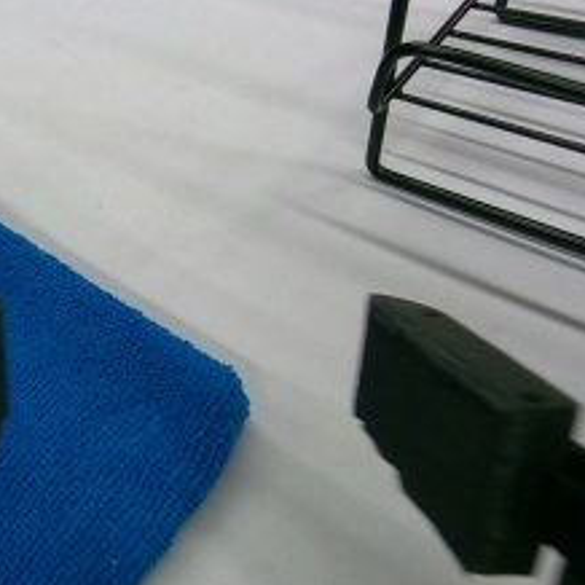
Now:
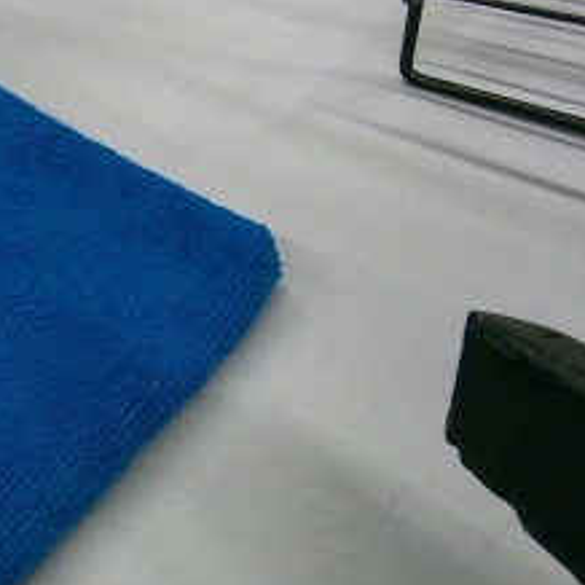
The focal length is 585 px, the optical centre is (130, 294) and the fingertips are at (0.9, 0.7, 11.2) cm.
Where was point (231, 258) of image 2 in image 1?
[195, 404]
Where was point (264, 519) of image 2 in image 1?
out of view
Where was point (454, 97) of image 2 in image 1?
[423, 196]
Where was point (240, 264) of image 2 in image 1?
[204, 412]
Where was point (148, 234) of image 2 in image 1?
[106, 369]
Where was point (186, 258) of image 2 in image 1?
[147, 400]
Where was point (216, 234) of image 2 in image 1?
[178, 375]
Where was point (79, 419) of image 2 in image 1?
out of view
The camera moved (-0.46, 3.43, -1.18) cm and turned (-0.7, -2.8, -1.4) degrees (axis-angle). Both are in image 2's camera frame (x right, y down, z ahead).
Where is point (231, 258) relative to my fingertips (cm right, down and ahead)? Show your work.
In image 1: (195, 404)
Lens distortion: small
With the camera's turn undone = (195, 404) rotated by (0.7, 2.8, 1.4) degrees = (221, 399)
Shift in y = 399 - 258 = 141 px
Pixels from centre = 399 - 294 = 105 px
Depth = (focal length · move down - pixels from centre · move ahead) / shift = (585 · 3.43 - 105 · (-1.18)) / 141 = (2006.55 - (-123.9)) / 141 = 2130.45 / 141 = 15.1 cm
Right of the camera = (x - centre x) · depth / focal length = (231 - 130) · 15.1 / 585 = 2.6 cm
Down from the camera = (y - centre y) · depth / focal length = (258 - 294) · 15.1 / 585 = -0.9 cm
Offset = (right, down, depth) - fingertips = (2.6, -0.9, 15.1) - (0.9, 0.7, 11.2) = (1.7, -1.6, 3.9) cm
Would closing now pinch that exact spot? no
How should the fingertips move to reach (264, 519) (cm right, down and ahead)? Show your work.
In image 1: out of view, so can't triangulate
Estimated depth ≈ 12.8 cm
Right of the camera = (x - centre x) · depth / focal length = (264 - 130) · 12.8 / 585 = 2.9 cm
Down from the camera = (y - centre y) · depth / focal length = (519 - 294) · 12.8 / 585 = 4.9 cm
Offset = (right, down, depth) - fingertips = (2.9, 4.9, 12.8) - (0.9, 0.7, 11.2) = (2.0, 4.2, 1.6) cm
Would closing now pinch that exact spot? no
